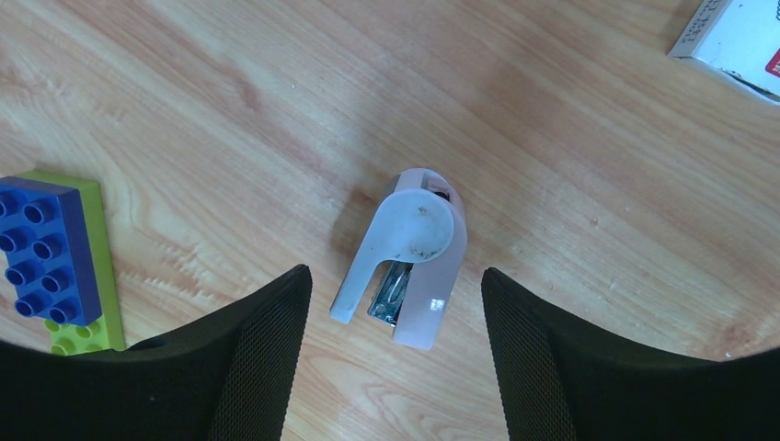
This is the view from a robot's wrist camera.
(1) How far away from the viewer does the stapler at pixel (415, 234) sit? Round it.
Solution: 5 inches.
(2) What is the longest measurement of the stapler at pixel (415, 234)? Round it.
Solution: 2 inches.
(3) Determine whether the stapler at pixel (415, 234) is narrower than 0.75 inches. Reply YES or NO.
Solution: NO.
